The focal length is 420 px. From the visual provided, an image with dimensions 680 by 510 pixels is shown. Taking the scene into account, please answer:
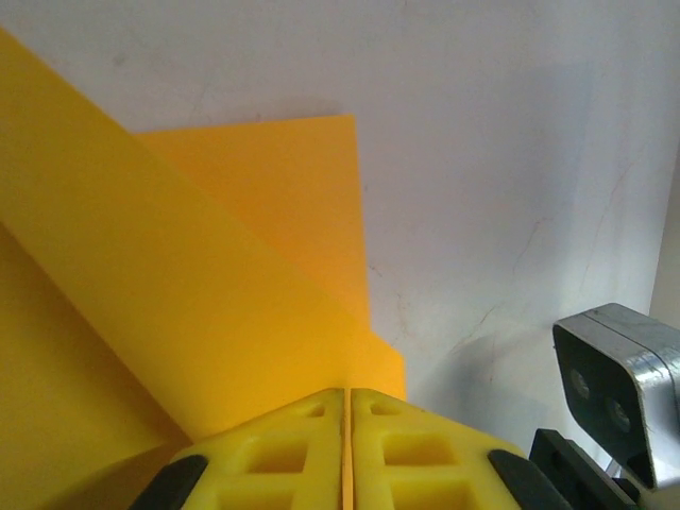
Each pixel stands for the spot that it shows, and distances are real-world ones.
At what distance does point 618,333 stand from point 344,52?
0.114m

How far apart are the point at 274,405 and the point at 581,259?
9.69 inches

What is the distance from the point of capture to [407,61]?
11.3 cm

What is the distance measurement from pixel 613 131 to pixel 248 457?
30.2cm

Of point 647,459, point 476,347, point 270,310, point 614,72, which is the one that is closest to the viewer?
point 270,310

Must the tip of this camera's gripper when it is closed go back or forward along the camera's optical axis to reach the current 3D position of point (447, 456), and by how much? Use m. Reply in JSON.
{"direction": "back", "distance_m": 0.027}

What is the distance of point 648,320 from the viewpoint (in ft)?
0.420

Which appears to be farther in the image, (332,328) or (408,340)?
(408,340)

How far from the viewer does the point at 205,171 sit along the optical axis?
75mm

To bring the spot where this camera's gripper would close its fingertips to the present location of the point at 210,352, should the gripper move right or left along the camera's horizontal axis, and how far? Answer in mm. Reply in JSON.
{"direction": "left", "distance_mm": 24}

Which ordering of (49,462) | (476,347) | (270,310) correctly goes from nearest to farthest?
(49,462)
(270,310)
(476,347)

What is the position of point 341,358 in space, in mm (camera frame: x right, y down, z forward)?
(0, 24, 96)

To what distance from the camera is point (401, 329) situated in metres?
0.131

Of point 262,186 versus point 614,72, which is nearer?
point 262,186

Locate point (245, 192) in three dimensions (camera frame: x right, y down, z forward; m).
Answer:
(-0.018, -0.012, 0.082)

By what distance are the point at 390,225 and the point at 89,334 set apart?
0.259ft

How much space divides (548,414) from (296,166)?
25.6cm

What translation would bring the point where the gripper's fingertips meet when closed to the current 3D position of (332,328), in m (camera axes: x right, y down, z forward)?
(-0.003, -0.018, 0.001)

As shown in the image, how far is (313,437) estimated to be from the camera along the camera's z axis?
0.070 m

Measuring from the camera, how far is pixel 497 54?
0.484ft

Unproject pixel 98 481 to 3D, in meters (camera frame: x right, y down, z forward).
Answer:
(-0.039, 0.037, 0.066)

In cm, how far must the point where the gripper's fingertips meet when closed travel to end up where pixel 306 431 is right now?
2.4

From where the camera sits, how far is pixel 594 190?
259 millimetres

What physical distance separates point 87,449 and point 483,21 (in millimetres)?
157

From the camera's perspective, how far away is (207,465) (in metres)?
0.061

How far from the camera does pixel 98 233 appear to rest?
0.201ft

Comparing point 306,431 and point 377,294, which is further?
point 377,294
